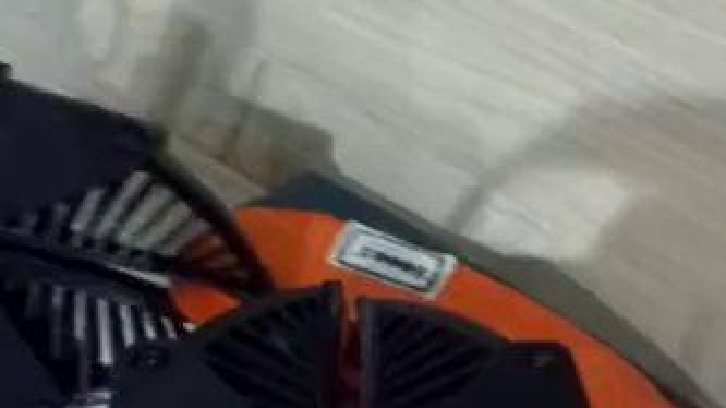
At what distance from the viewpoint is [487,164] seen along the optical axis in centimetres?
29.6

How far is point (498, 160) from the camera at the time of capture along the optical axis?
294 mm

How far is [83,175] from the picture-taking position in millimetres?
200

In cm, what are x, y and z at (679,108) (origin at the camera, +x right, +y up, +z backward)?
(10.8, 3.3, -27.7)

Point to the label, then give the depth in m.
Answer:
(393, 260), 0.252 m

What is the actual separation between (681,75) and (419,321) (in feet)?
0.536

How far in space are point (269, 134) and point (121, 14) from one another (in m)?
0.086

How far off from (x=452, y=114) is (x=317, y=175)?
0.188ft

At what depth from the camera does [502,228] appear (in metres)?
0.294

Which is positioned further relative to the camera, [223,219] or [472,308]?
[472,308]

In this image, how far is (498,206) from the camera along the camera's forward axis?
0.966 ft

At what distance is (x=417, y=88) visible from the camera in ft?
0.992

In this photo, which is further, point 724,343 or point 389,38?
point 389,38

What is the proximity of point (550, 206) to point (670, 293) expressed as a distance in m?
0.051

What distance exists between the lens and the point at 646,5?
27.9cm

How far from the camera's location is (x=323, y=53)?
31.3cm

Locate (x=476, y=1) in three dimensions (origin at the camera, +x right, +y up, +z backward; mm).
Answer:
(41, 74, -296)

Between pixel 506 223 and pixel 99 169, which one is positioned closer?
pixel 99 169
